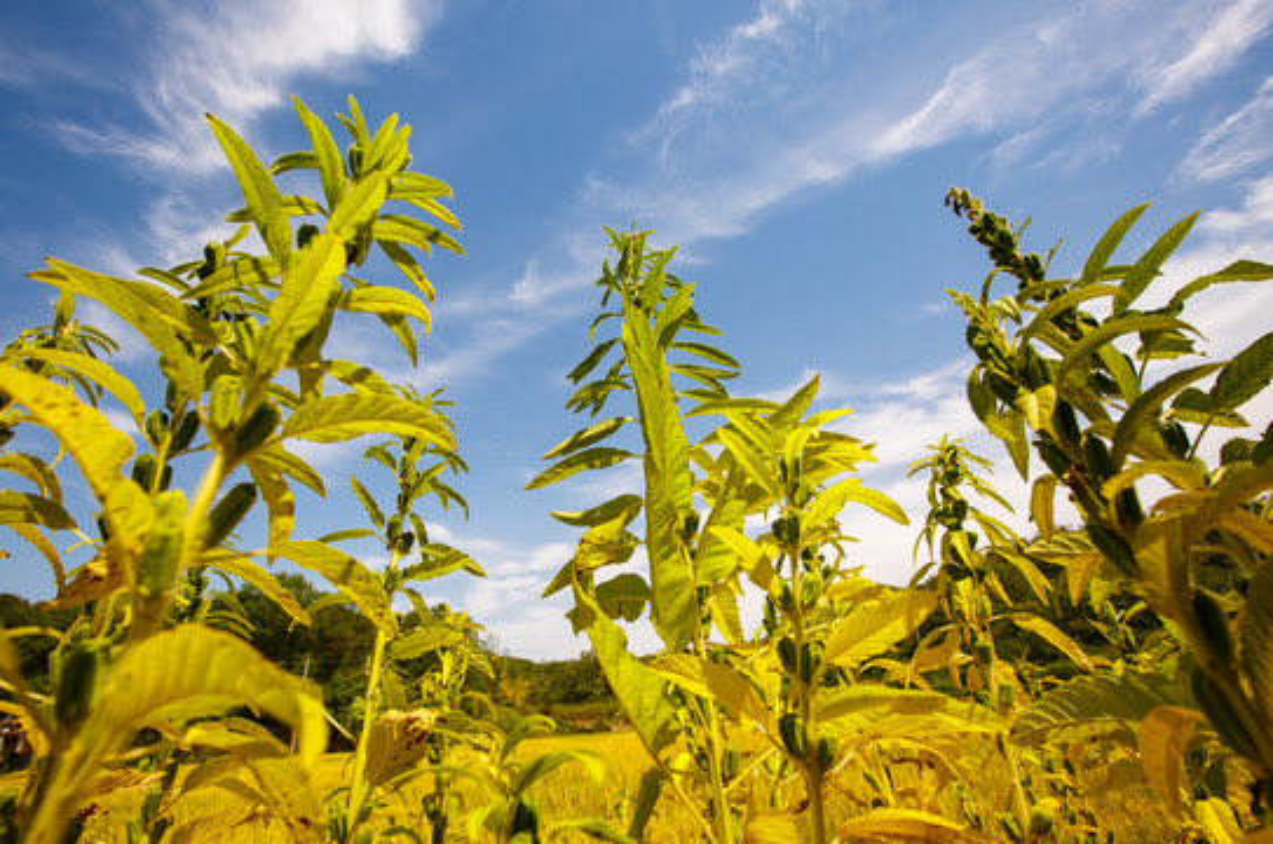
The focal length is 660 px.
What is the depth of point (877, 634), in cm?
26.5
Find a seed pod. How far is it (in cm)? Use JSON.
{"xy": [162, 552], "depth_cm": 16.3}
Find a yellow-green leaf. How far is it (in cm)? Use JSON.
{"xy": [202, 688], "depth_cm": 13.7}
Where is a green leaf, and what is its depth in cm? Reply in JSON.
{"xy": [662, 486], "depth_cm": 23.4}
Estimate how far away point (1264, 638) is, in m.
0.170
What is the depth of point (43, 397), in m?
0.164
